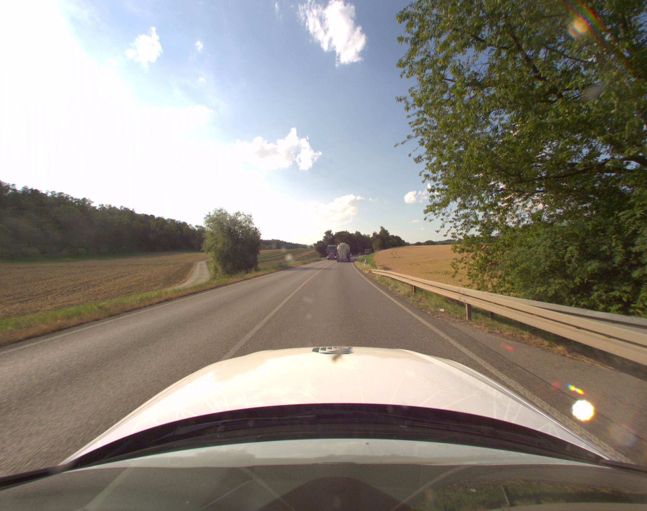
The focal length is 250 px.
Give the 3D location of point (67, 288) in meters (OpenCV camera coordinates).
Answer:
(-32.92, 4.11, 32.59)

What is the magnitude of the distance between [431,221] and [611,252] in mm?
6363

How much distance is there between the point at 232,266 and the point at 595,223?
2924 centimetres

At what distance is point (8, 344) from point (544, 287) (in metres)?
11.5

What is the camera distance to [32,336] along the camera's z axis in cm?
499

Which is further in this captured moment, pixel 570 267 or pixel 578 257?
pixel 570 267

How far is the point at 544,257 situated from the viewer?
243 inches

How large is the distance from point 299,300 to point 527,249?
21.9 feet

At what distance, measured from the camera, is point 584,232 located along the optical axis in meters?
5.79

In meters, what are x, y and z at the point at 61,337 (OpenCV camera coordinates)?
(-5.05, 1.55, 4.91)

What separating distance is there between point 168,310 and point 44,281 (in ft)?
174

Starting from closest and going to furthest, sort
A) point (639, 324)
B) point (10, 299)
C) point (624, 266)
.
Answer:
point (639, 324), point (624, 266), point (10, 299)

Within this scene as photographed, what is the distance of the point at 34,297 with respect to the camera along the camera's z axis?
26.2 meters

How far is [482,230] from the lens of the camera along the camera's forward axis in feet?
37.8

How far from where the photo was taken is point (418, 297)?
8682 mm

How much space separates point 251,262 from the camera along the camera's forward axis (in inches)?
1196

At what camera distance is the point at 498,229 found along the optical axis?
27.8 ft

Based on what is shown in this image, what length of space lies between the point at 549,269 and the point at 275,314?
25.4ft

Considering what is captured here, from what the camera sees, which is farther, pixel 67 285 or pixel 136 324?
pixel 67 285

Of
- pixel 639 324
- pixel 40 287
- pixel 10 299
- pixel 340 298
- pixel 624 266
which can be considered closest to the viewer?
pixel 639 324

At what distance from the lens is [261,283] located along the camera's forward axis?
13.7m

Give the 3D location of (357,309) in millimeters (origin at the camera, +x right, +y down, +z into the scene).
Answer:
(951, 1483, 6879)

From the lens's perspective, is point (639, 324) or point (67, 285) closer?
point (639, 324)
